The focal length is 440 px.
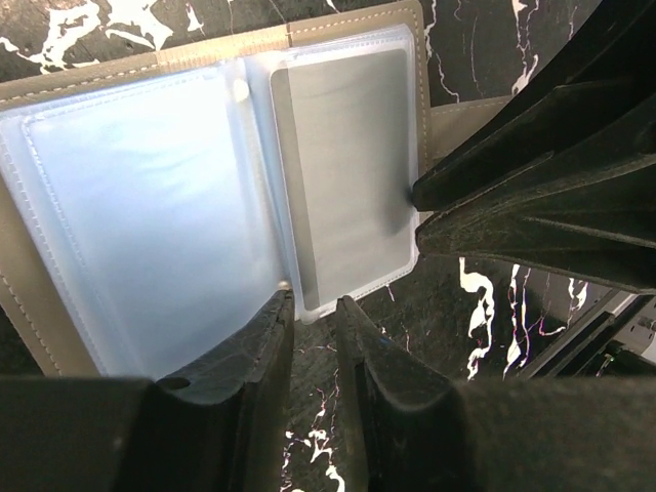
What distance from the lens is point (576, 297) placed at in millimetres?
328

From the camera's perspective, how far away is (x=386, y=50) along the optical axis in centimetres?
15.6

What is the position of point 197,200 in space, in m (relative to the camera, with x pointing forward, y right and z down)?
(0.137, -0.041, -0.014)

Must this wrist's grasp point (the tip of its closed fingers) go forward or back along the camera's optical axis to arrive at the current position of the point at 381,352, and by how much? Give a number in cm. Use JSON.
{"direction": "back", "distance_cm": 5.6}

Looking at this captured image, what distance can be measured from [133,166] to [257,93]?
1.73 inches

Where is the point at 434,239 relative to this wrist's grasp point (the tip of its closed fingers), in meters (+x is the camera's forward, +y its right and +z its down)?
(0.006, 0.042, -0.021)

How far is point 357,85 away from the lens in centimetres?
15.3

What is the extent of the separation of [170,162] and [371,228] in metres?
0.08

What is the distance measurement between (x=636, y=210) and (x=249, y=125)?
121 millimetres

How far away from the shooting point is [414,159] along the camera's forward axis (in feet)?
0.58

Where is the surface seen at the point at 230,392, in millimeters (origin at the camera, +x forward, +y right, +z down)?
(66, -15, 22)

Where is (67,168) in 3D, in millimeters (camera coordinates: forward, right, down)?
(115, -69, -20)

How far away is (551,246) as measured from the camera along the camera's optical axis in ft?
0.50

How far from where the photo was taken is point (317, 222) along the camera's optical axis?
160 mm

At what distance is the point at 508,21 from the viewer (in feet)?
0.65

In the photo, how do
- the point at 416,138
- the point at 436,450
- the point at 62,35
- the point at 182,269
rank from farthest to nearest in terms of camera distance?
the point at 416,138
the point at 182,269
the point at 62,35
the point at 436,450

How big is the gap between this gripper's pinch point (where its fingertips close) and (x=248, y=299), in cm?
2.5

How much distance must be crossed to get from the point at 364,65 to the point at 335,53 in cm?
1.2

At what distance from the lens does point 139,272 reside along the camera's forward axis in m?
0.13

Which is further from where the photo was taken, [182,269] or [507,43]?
[507,43]

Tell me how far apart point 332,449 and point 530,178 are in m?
0.16

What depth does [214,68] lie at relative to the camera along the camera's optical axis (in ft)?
0.43

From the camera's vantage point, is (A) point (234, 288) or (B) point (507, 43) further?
(B) point (507, 43)

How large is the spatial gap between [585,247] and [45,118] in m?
0.17

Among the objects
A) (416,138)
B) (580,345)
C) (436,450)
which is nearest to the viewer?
(436,450)

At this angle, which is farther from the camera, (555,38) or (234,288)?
(555,38)

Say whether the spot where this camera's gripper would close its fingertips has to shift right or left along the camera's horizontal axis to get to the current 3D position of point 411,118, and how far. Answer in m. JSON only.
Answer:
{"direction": "right", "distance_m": 0.037}
